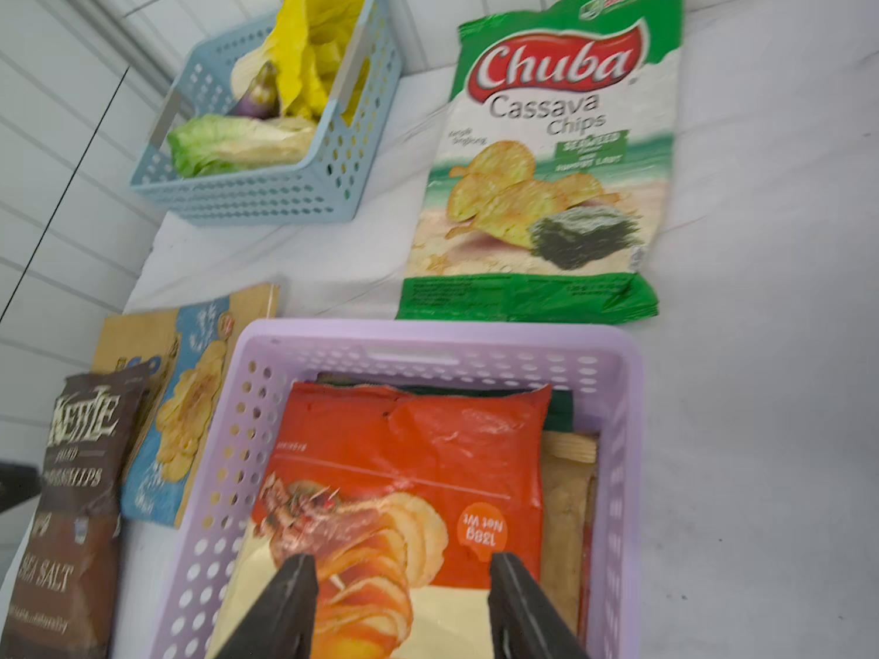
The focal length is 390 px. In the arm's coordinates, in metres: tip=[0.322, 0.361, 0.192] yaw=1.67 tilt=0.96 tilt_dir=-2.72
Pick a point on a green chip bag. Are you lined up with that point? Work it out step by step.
Green chip bag: pixel (547, 188)
Spot straight below the gripper: (520, 556)
Error right in the image ≈ 0.052 m
Error up in the image ≈ 0.236 m
Image right, in the arm's axes = (cos(yaw), sin(yaw)) = (cos(1.67), sin(1.67)) = (-0.099, 0.995)
Image up, in the arm's axes = (-sin(yaw), cos(yaw)) = (-0.995, -0.099)
Move = error right × image right + error up × image up = 0.052 × (-0.099, 0.995) + 0.236 × (-0.995, -0.099) = (-0.240, 0.028) m
Goal = tip + move = (0.322, 0.361) + (-0.240, 0.028) = (0.082, 0.389) m
Distance to move = √((-0.240)² + 0.028²) = 0.242 m
Lined up (within 0.02 m)? 0.242 ≥ 0.02, so no
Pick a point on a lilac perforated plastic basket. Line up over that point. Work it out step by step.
Lilac perforated plastic basket: pixel (449, 354)
Spot straight below the gripper: (520, 556)
Error right in the image ≈ -0.019 m
Error up in the image ≈ 0.102 m
Image right, in the arm's axes = (cos(yaw), sin(yaw)) = (cos(1.67), sin(1.67)) = (-0.099, 0.995)
Image up, in the arm's axes = (-sin(yaw), cos(yaw)) = (-0.995, -0.099)
Move = error right × image right + error up × image up = -0.019 × (-0.099, 0.995) + 0.102 × (-0.995, -0.099) = (-0.100, -0.029) m
Goal = tip + move = (0.322, 0.361) + (-0.100, -0.029) = (0.222, 0.332) m
Distance to move = √((-0.100)² + (-0.029)²) = 0.104 m
Already lined up (within 0.02 m)? 0.104 ≥ 0.02, so no
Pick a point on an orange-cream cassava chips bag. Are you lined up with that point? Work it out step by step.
Orange-cream cassava chips bag: pixel (402, 483)
Spot straight below the gripper: (520, 556)
Error right in the image ≈ -0.054 m
Error up in the image ≈ 0.036 m
Image right, in the arm's axes = (cos(yaw), sin(yaw)) = (cos(1.67), sin(1.67)) = (-0.099, 0.995)
Image up, in the arm's axes = (-sin(yaw), cos(yaw)) = (-0.995, -0.099)
Move = error right × image right + error up × image up = -0.054 × (-0.099, 0.995) + 0.036 × (-0.995, -0.099) = (-0.030, -0.057) m
Goal = tip + move = (0.322, 0.361) + (-0.030, -0.057) = (0.292, 0.304) m
Distance to move = √((-0.030)² + (-0.057)²) = 0.064 m
Lined up (within 0.02 m)? 0.064 ≥ 0.02, so no
